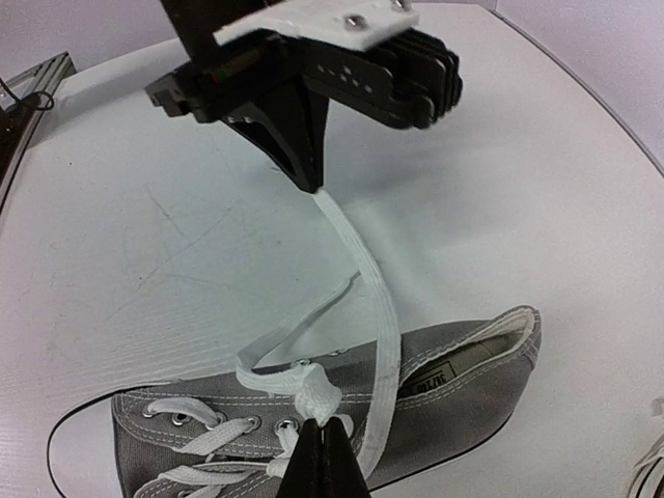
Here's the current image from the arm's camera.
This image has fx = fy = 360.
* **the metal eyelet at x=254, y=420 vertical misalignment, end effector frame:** Down 3 cm.
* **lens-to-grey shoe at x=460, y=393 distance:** 14 cm.
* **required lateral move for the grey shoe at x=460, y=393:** Right.
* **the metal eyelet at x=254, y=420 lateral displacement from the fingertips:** Left 3 cm.
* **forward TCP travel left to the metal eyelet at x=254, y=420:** 3 cm.
